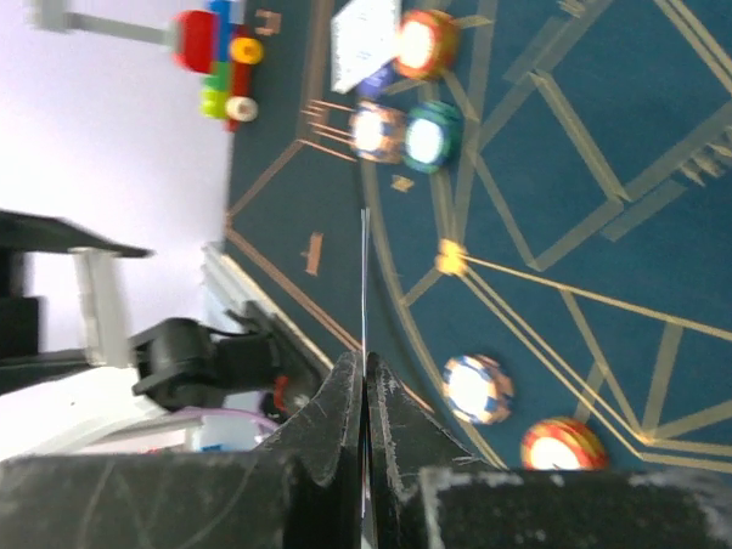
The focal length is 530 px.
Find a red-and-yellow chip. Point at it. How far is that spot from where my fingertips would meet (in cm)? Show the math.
Where the fingertips would meet: pixel (363, 392), depth ≈ 14.8 cm
Red-and-yellow chip: pixel (563, 446), depth ≈ 26.7 cm
Ahead = object depth − fingertip depth = 26.7 − 14.8 = 11.9 cm
Right of the fingertips ≈ 10.0 cm
Down from the fingertips ≈ 4.9 cm
Straight-line distance = √(ahead² + right² + down²) = √(11.9² + 10.0² + 4.9²) = 16.3 cm
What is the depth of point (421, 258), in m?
0.379
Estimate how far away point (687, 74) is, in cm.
22.1
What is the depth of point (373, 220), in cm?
42.7
